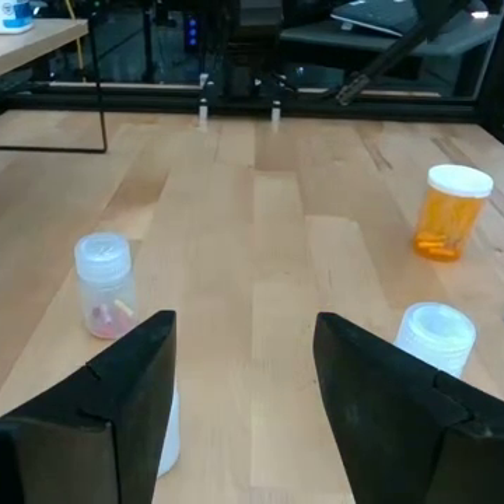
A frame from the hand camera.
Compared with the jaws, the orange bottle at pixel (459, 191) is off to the right.
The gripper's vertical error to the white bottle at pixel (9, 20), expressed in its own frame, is 11.4 cm up.
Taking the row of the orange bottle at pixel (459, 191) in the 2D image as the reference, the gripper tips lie below it.
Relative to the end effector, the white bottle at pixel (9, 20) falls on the left.
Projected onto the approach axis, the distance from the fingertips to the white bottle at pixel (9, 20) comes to 33.0 cm.
